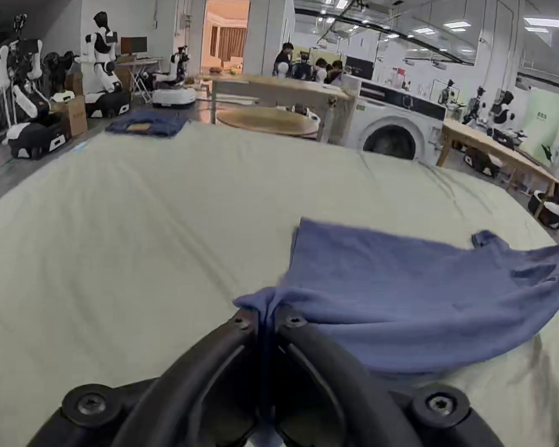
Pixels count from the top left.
Question: Range to the spot at x=250, y=3, in m? A rough figure will do.
Answer: 4.1 m

Question: Tell me the distance between the spot at x=178, y=225 and the spot at x=142, y=104. In m, please. A rough figure will do.
Answer: 4.0 m

Question: Seen from the camera, which is farther off, the spot at x=142, y=104 or the spot at x=245, y=20?
Answer: The spot at x=245, y=20

Question: Depth check: which is nearer the camera, the spot at x=178, y=225 or the spot at x=407, y=317?
Answer: The spot at x=407, y=317

Question: what is distance of the spot at x=361, y=69 to the camera
In m, please. A rough figure will do.
Answer: 6.2 m

